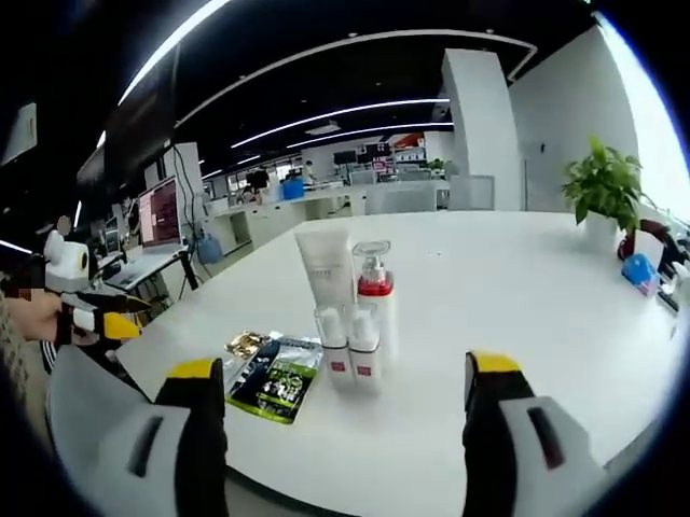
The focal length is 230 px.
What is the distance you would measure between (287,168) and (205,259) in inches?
128.91

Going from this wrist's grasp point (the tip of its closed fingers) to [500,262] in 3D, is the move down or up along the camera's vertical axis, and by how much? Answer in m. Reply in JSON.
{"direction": "up", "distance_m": 0.044}

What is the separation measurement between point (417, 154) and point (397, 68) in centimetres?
266.9

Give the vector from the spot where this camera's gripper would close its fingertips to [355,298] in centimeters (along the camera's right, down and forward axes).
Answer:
(0.2, -1.0, 12.2)

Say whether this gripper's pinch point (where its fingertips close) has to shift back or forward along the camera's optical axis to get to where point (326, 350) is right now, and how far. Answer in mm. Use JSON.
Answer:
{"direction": "forward", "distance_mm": 93}

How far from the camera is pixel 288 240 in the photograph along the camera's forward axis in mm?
958

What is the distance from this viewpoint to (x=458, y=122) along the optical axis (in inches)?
82.79

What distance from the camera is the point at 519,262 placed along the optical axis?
0.448 m

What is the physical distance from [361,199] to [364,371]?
2.287 metres

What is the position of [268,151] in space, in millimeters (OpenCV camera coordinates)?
(-1892, -2726, 5136)

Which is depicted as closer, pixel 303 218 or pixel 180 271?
pixel 180 271

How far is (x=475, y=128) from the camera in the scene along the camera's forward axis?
1.900 m

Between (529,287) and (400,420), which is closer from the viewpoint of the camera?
(400,420)

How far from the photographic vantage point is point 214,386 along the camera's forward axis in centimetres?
7.3

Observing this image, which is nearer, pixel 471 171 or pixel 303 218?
pixel 471 171

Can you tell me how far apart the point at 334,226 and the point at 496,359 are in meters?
1.007

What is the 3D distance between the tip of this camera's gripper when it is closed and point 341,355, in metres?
0.102

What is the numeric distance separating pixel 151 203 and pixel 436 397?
0.970 metres

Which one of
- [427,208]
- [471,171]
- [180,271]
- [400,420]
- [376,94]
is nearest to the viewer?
[400,420]

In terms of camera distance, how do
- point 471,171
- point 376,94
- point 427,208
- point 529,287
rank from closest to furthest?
point 529,287 < point 427,208 < point 471,171 < point 376,94

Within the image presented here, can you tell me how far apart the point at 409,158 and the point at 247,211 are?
3.994 metres

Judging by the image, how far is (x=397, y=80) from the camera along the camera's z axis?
2853 mm

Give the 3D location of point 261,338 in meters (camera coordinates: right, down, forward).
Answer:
(-0.144, 0.144, 0.365)

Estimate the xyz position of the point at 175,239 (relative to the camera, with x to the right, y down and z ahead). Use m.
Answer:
(-0.536, -0.058, 0.579)

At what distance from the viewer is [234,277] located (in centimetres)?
66.2

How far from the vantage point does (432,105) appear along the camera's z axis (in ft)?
12.866

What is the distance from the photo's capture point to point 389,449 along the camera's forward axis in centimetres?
16.1
